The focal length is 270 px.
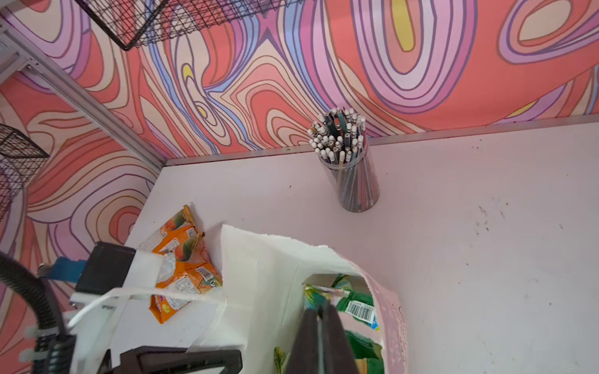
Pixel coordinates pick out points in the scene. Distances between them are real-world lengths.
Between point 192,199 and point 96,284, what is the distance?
0.540 metres

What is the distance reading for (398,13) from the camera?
397mm

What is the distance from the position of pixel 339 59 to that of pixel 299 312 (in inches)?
15.68

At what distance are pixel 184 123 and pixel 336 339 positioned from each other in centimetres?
73.5

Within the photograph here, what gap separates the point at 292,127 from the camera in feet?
2.121

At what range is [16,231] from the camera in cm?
59.1

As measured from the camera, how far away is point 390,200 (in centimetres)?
50.6

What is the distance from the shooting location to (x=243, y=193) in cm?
65.7

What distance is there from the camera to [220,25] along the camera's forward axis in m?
0.479

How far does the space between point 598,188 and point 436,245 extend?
25.5cm

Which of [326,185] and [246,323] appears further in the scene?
[326,185]

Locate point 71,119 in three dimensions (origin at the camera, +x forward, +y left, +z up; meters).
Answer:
(0.672, 0.547, 0.155)

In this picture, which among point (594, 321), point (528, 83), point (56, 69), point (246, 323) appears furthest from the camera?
point (56, 69)

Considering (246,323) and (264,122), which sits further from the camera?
(264,122)

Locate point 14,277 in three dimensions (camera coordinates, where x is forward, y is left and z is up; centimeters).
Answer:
(15.8, 15.3, -4.5)

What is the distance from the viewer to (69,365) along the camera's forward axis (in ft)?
0.523

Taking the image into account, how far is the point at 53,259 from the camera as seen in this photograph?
64.5 centimetres

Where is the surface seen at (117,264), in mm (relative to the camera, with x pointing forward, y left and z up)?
(199, 125, -50)

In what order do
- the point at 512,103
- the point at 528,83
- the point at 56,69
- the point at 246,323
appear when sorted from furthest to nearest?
1. the point at 56,69
2. the point at 512,103
3. the point at 528,83
4. the point at 246,323

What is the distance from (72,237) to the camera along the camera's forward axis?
67.8 cm

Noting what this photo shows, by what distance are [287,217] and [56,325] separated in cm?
42.4

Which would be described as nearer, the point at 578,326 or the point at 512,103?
the point at 578,326

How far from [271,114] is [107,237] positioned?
0.532m
